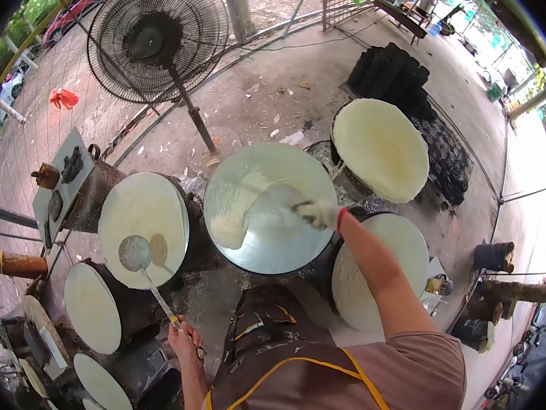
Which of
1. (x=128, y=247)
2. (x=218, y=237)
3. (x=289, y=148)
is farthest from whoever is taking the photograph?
(x=289, y=148)

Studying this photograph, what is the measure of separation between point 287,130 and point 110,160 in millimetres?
1697

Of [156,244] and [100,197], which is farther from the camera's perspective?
[100,197]

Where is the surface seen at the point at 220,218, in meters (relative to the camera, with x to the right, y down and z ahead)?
(-0.147, 0.037, 0.579)

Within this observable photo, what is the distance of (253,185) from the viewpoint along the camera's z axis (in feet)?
1.982

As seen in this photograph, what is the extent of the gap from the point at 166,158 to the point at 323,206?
144.4 centimetres

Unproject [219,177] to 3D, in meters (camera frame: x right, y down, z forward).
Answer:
(-0.161, -0.084, 0.613)

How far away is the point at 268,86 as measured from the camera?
5.477ft

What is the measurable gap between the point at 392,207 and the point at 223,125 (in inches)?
59.36

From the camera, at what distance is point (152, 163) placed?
4.875 ft

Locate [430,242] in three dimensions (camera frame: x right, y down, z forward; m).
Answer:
(1.449, 0.333, 1.496)

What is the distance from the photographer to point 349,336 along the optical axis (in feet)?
1.716

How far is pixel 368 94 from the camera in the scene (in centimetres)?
137.9

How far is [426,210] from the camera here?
1556 mm

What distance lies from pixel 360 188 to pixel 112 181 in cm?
113.7

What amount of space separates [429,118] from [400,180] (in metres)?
1.649

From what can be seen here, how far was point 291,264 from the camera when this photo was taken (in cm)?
57.4

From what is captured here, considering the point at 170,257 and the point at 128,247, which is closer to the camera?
the point at 128,247

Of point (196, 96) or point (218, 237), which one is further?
point (196, 96)

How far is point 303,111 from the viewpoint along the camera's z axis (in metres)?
1.617

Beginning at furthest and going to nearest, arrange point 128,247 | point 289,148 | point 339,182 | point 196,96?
point 196,96
point 339,182
point 289,148
point 128,247

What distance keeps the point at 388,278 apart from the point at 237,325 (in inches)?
16.18

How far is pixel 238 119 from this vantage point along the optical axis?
1569mm
